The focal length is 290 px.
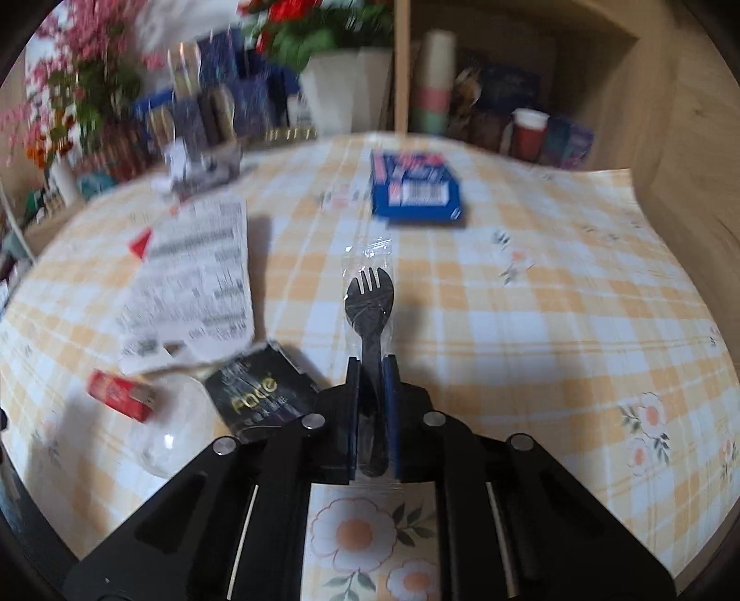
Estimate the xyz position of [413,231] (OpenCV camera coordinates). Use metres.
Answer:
(0.038, -0.057, 0.246)

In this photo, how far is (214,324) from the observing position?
16.2 cm

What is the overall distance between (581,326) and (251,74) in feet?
2.647

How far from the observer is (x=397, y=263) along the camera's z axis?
217 mm

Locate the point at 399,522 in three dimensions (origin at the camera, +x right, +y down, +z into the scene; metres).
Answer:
(0.013, 0.103, 0.100)

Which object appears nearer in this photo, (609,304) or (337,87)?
(609,304)

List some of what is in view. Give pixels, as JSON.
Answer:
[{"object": "clear wrapper", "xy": [370, 300]}]

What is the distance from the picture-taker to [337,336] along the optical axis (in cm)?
17.2

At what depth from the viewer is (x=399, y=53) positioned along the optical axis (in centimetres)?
29.8

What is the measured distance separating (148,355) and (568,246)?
0.368m

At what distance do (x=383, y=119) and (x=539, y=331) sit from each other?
44.2cm

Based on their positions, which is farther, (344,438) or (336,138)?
(336,138)

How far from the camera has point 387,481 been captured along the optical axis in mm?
114

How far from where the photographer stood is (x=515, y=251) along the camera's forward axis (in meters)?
0.229

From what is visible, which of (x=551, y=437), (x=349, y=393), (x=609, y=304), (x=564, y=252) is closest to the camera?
(x=349, y=393)

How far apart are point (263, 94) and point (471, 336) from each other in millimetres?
690

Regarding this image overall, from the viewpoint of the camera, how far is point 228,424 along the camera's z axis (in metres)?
0.118

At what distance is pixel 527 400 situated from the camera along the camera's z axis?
0.454 ft
